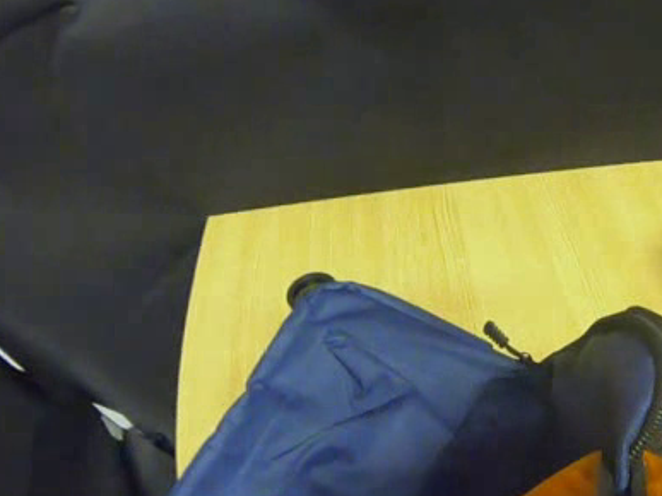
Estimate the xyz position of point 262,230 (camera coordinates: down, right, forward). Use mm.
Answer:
(-24, -87, 686)

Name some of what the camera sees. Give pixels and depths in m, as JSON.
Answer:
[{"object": "table", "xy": [524, 245], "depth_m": 0.575}, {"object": "schoolbag", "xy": [332, 459], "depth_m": 0.379}]

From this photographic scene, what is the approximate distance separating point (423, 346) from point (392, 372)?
0.03 metres

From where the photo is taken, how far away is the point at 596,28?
0.44 m

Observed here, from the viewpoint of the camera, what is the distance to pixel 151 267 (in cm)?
70.0

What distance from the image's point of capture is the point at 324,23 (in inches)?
18.57

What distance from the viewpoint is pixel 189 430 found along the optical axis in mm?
521

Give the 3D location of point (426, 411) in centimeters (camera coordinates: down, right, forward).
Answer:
(13.6, 6.3, 38.7)

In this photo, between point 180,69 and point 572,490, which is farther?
point 180,69

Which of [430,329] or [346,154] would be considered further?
[346,154]

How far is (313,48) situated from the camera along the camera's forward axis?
49.8cm

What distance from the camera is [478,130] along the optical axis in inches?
23.01

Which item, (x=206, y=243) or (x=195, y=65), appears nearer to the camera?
(x=195, y=65)

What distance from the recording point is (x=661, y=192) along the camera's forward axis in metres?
0.57

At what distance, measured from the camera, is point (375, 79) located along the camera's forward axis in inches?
20.78

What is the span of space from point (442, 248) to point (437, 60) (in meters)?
0.23

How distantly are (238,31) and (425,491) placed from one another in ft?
1.50

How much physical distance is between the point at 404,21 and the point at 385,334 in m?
0.31
